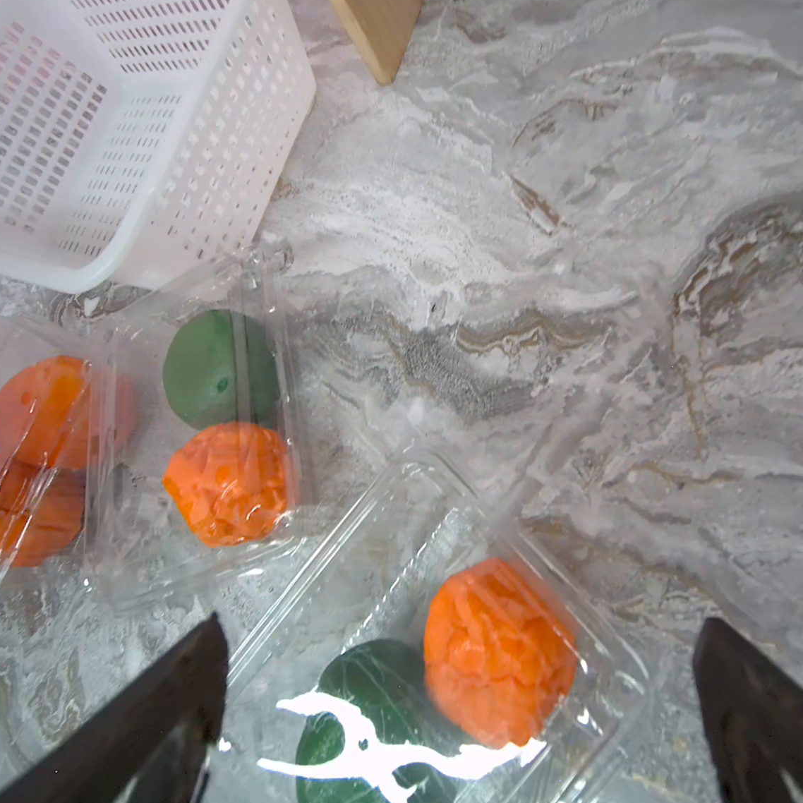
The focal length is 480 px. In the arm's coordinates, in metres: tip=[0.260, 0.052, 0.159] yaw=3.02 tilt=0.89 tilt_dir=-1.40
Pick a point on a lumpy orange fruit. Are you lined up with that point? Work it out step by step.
Lumpy orange fruit: at (497, 638)
Going straight down, the gripper lands at: (549, 612)
Offset right in the picture: about -0.019 m
Offset up in the picture: about -0.008 m
Picture right, in the arm's axes = (cos(yaw), sin(yaw)) = (cos(3.02), sin(3.02)) = (-0.993, 0.121)
Picture up, in the arm's axes = (-sin(yaw), cos(yaw)) = (-0.121, -0.993)
Move = offset right * picture right + offset up * picture up = -0.019 * (-0.993, 0.121) + (-0.008) * (-0.121, -0.993) = (0.020, 0.006) m
New position = tip + move = (0.260, 0.052) + (0.020, 0.006) = (0.280, 0.058) m
Length of the move = sqrt(0.020^2 + 0.006^2) = 0.021 m
Lined up (within 0.02 m)? 0.021 >= 0.02, so no
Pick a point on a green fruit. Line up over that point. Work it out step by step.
Green fruit: at (210, 394)
Going straight down, the gripper lands at: (549, 612)
Offset right in the picture: about -0.185 m
Offset up in the picture: about 0.102 m
Picture right, in the arm's axes = (cos(yaw), sin(yaw)) = (cos(3.02), sin(3.02)) = (-0.993, 0.121)
Picture up, in the arm's axes = (-sin(yaw), cos(yaw)) = (-0.121, -0.993)
Move = offset right * picture right + offset up * picture up = -0.185 * (-0.993, 0.121) + 0.102 * (-0.121, -0.993) = (0.171, -0.124) m
New position = tip + move = (0.260, 0.052) + (0.171, -0.124) = (0.431, -0.072) m
Length of the move = sqrt(0.171^2 + (-0.124)^2) = 0.211 m
Lined up already (within 0.02 m)? 0.211 >= 0.02, so no
